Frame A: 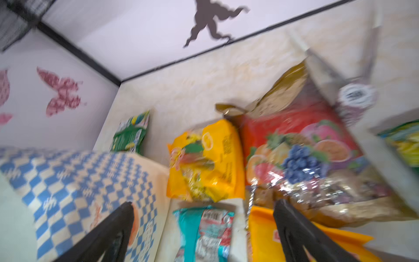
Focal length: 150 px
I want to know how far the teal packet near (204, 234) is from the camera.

Roughly 26.7 cm

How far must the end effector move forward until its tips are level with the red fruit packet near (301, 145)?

Roughly 12.1 cm

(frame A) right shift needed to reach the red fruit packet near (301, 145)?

Yes

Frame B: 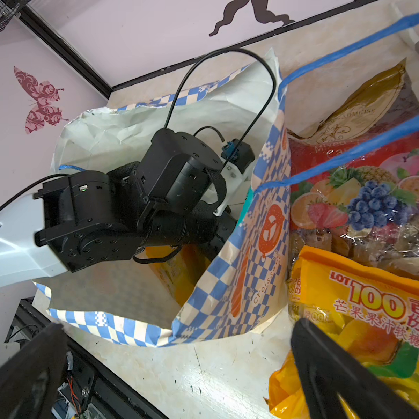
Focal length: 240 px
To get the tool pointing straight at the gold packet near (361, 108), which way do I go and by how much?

Right by 24.9 cm, then up by 4.6 cm

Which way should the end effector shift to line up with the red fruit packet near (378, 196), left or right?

Right

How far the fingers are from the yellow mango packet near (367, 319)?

Roughly 20.6 cm

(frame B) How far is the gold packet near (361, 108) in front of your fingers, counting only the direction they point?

Roughly 26.7 cm

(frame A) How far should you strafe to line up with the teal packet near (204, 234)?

Right by 0.4 cm

